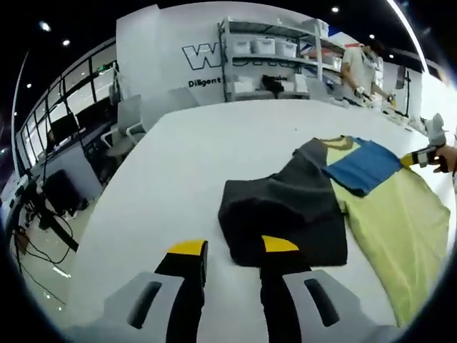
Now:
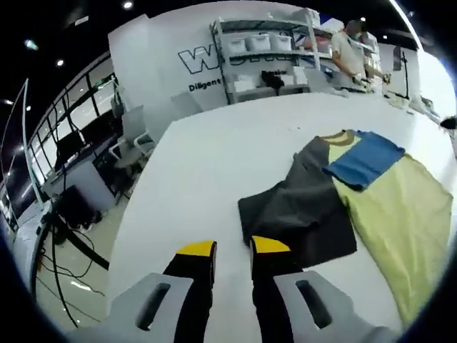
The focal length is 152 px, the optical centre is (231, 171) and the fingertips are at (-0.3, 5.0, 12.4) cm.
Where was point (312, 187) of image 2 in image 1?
[309, 187]
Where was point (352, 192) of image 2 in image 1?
[351, 197]
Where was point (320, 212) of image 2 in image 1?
[316, 216]
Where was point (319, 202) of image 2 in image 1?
[316, 204]
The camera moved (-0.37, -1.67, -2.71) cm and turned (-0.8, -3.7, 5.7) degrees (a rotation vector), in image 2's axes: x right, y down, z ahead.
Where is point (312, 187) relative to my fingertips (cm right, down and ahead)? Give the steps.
In image 1: (309, 187)
Lens distortion: too large to triangulate
Estimated depth ≈ 21.6 cm
Right of the camera ≈ 12.8 cm
Down from the camera ≈ 2.6 cm
Offset = (right, down, depth) - fingertips = (12.8, 2.6, 21.6) - (-0.3, 5.0, 12.4) = (13.1, -2.4, 9.2) cm
Between the fingers? no
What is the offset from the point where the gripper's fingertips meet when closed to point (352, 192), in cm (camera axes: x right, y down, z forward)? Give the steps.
In image 1: (351, 197)
Lens distortion: large, but it has little effect on this depth
Without the rotation = (351, 197) rotated by (0.8, 3.7, -5.7) degrees = (370, 183)
Disparity in x = 370 - 352 = 18 px
Pixels from centre = 370 - 231 = 139 px
Depth = (focal length · move right - pixels from centre · move ahead) / disparity = (152 · (-0.37) - 139 · (-2.71)) / 18 = (-56.24 - (-376.69)) / 18 = 320.45 / 18 = 17.8 cm
Right of the camera ≈ 18.7 cm
Down from the camera ≈ 3.3 cm
Offset = (right, down, depth) - fingertips = (18.7, 3.3, 17.8) - (-0.3, 5.0, 12.4) = (19.0, -1.7, 5.4) cm
Between the fingers? no
